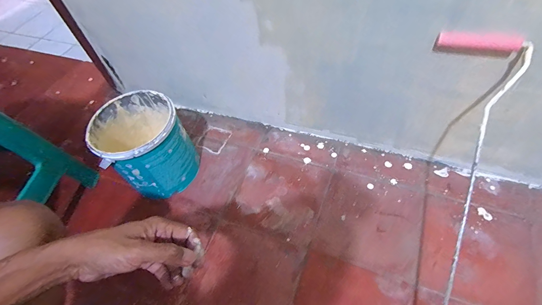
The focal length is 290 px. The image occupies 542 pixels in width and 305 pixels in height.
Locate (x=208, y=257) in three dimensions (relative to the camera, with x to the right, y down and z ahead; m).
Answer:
(-0.132, 0.223, 0.613)

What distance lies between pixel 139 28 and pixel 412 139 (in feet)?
2.466

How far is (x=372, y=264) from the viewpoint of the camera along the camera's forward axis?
1.850ft

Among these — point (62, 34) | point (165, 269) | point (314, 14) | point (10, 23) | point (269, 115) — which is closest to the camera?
point (165, 269)

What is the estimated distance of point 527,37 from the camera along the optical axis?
16.46 inches

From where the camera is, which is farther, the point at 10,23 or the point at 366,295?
the point at 10,23

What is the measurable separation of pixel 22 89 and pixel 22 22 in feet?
1.803

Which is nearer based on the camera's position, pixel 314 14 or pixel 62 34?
pixel 314 14

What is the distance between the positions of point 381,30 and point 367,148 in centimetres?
31.5

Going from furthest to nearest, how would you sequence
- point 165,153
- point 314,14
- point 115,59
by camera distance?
1. point 115,59
2. point 165,153
3. point 314,14

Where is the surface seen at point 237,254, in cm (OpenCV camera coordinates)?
(-7.1, 21.6, 61.4)

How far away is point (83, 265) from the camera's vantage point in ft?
0.896

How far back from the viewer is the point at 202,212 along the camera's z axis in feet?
2.218

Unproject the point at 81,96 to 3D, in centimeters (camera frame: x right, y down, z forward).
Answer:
(-67.4, -20.1, 102.7)

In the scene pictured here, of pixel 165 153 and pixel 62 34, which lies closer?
pixel 165 153

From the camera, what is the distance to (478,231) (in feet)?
1.929

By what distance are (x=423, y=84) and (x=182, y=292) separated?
621 mm

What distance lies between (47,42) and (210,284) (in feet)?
4.431

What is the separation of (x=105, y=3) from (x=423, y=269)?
95.1cm

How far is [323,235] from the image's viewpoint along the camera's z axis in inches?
24.04

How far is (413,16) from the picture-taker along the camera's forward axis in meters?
0.456

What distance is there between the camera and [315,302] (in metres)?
0.544

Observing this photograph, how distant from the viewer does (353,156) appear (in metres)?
0.719
